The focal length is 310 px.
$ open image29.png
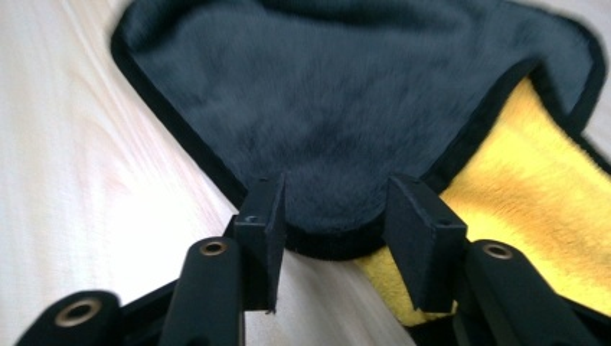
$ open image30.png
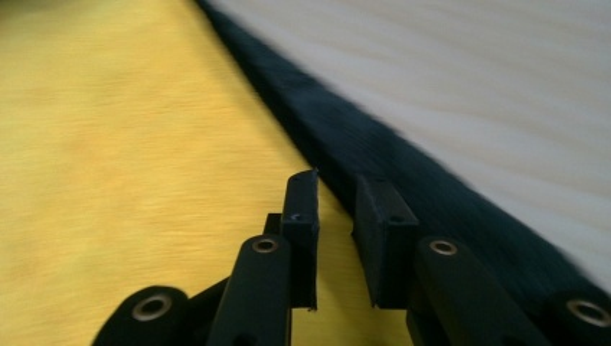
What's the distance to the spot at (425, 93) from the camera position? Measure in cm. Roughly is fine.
14
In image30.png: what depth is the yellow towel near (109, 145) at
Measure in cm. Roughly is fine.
15
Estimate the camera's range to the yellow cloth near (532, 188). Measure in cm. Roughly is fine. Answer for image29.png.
14
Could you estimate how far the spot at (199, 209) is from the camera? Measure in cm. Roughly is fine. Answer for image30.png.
13
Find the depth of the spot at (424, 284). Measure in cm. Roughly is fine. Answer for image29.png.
7
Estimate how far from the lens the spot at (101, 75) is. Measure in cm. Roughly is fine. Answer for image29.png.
18
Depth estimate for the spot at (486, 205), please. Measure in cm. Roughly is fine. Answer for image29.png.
13
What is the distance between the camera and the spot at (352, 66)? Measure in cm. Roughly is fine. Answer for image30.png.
15
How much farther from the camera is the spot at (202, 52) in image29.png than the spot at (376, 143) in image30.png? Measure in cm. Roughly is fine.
7
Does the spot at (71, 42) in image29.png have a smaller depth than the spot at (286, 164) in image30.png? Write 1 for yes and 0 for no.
0
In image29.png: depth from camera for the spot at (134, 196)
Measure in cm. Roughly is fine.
14
